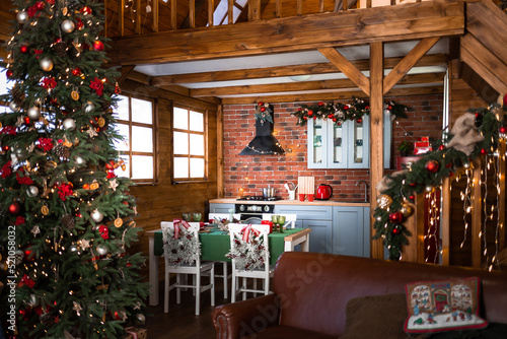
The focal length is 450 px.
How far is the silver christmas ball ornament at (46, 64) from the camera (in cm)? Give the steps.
Opposite edges: (39, 64), (53, 64)
True size ≈ 10.3 cm
Apparent size = 53 − 39 = 14 px
Distance = focal length × true size ÷ apparent size = 450 × 10.3 ÷ 14 = 331.1 cm
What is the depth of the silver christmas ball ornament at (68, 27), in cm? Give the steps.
Opposite edges: (60, 26), (75, 26)
True size ≈ 10.6 cm
Apparent size = 75 − 60 = 15 px
Distance = focal length × true size ÷ apparent size = 450 × 10.6 ÷ 15 = 318.0 cm
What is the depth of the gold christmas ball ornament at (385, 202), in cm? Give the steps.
Opposite edges: (377, 201), (392, 201)
True size ≈ 11.2 cm
Apparent size = 392 − 377 = 15 px
Distance = focal length × true size ÷ apparent size = 450 × 11.2 ÷ 15 = 336.0 cm
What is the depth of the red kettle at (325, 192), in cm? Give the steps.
Opposite edges: (316, 192), (332, 192)
True size ≈ 26.1 cm
Apparent size = 332 − 316 = 16 px
Distance = focal length × true size ÷ apparent size = 450 × 26.1 ÷ 16 = 734.1 cm
